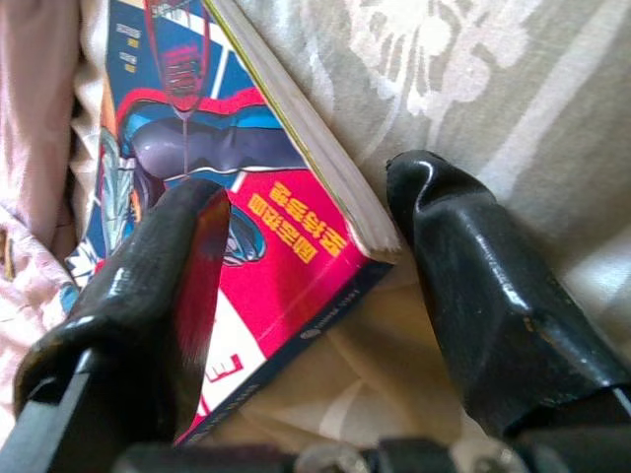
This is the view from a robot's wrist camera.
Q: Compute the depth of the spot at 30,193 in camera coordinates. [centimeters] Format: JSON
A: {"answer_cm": 29.2}
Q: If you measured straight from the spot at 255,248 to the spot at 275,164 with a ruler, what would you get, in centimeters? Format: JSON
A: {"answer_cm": 2.6}
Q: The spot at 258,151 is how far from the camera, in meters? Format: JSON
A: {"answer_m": 0.111}
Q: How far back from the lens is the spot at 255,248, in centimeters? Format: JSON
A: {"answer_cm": 11.6}
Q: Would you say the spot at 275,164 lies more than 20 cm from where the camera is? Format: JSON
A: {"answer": false}
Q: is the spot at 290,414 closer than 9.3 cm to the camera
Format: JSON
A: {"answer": false}
